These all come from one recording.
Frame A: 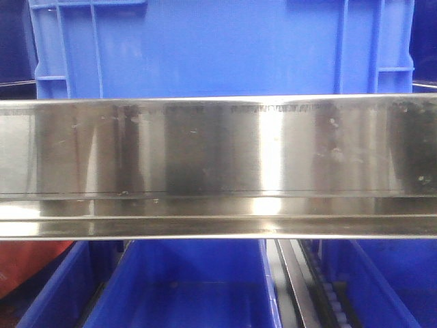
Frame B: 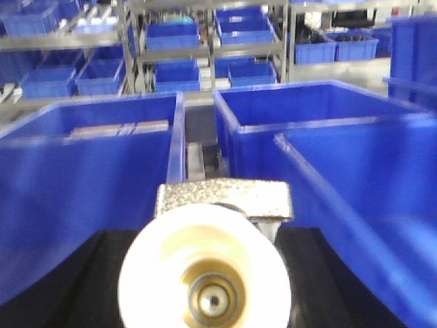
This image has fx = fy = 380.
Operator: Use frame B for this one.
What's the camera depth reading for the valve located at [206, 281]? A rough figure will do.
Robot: 96 millimetres
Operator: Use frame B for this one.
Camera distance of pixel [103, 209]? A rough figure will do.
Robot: 583 millimetres
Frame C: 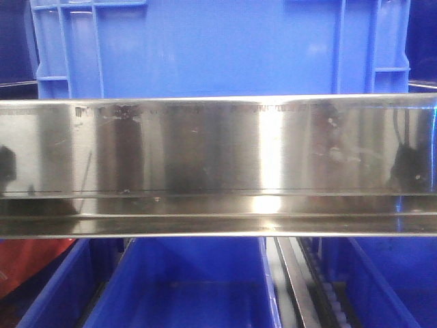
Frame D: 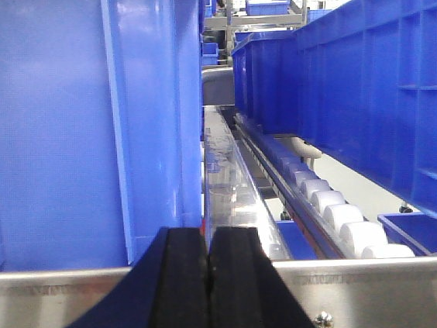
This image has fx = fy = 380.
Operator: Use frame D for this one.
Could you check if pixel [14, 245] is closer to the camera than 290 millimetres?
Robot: Yes
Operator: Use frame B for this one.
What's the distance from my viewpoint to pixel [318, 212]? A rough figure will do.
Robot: 444 millimetres
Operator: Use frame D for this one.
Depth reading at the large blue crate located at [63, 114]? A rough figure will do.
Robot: 186 millimetres
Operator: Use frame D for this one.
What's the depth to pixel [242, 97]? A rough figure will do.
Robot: 808 millimetres
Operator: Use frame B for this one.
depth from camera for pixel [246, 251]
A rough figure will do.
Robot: 96 millimetres
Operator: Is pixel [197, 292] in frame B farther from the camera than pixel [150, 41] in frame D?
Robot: No
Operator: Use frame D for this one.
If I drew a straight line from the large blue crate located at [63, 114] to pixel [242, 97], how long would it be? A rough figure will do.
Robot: 645 millimetres
